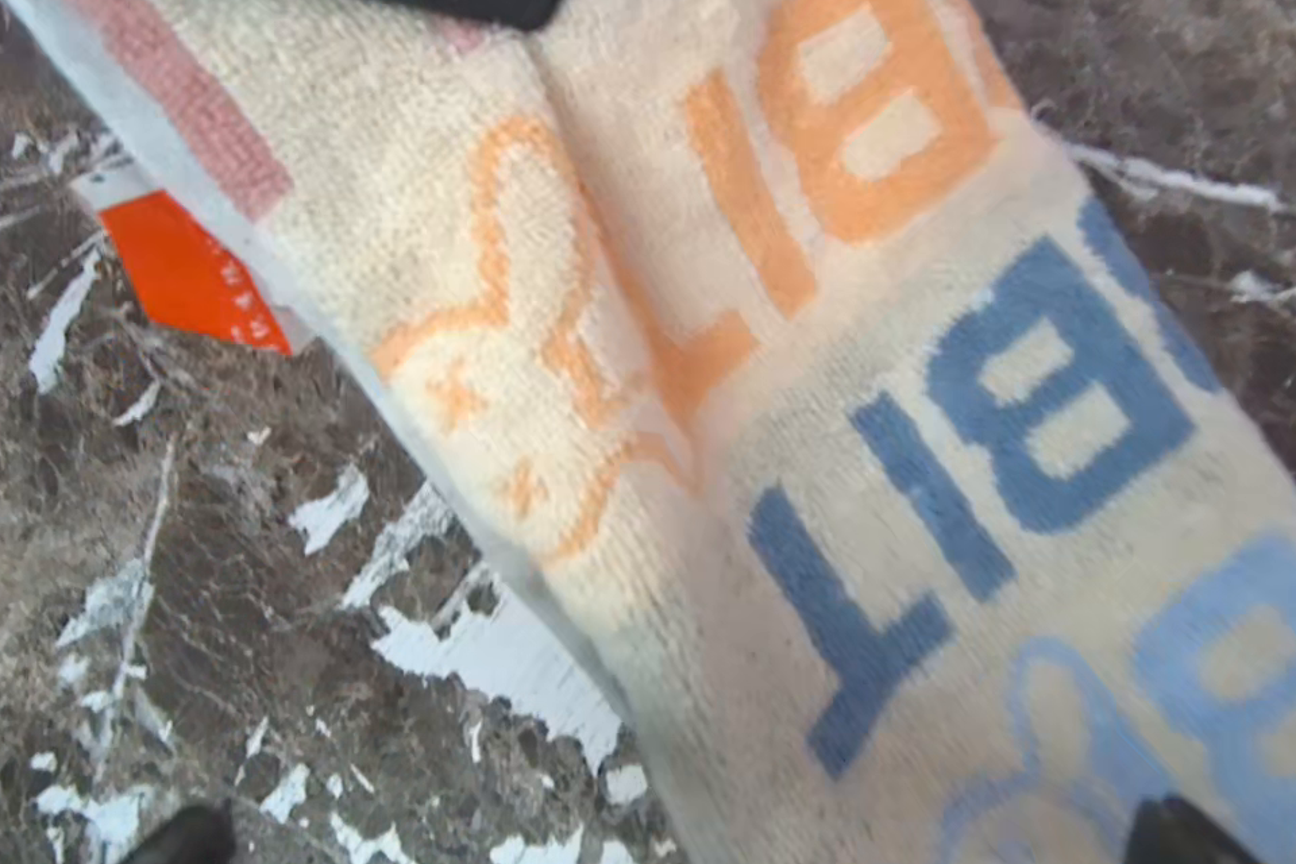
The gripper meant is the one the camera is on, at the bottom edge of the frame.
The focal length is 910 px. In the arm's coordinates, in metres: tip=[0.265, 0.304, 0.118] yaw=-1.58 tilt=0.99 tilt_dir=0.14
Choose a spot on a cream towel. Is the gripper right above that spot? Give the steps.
Cream towel: pixel (706, 262)
Going straight down, the gripper lands at: (742, 860)
Gap right in the picture ≈ 0.003 m
Gap up in the picture ≈ 0.079 m
Picture right, in the arm's axes = (cos(yaw), sin(yaw)) = (cos(-1.58), sin(-1.58)) = (-0.009, -1.000)
Picture up, in the arm's axes = (-sin(yaw), cos(yaw)) = (1.000, -0.009)
Move = gap right * picture right + gap up * picture up = 0.003 * (-0.009, -1.000) + 0.079 * (1.000, -0.009) = (0.079, -0.004) m
Target = tip + move = (0.265, 0.304) + (0.079, -0.004) = (0.344, 0.300) m
Distance to move = sqrt(0.079^2 + (-0.004)^2) = 0.079 m
Lined up (within 0.02 m)? 0.079 >= 0.02, so no
